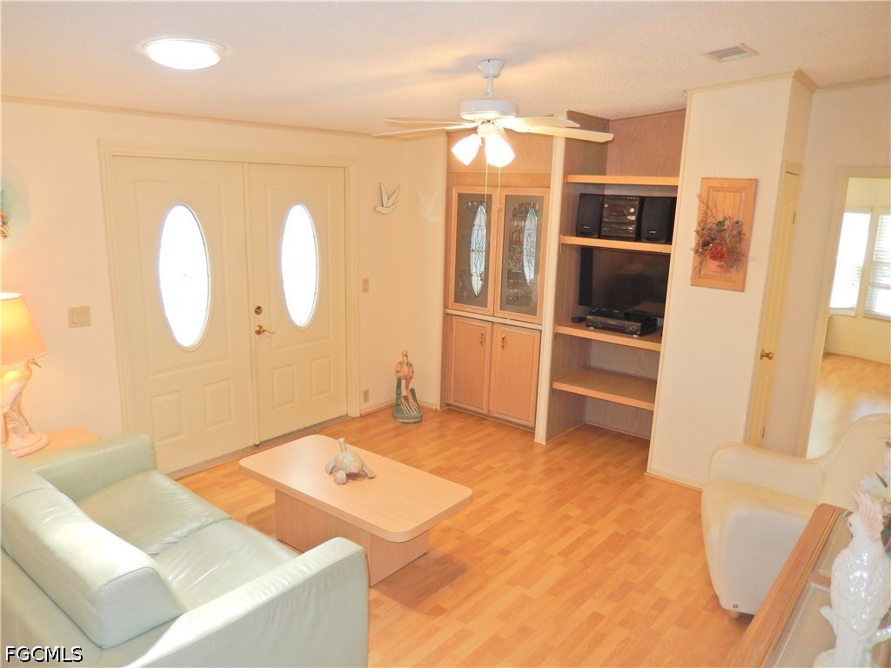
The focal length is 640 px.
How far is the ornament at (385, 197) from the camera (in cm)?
533.2
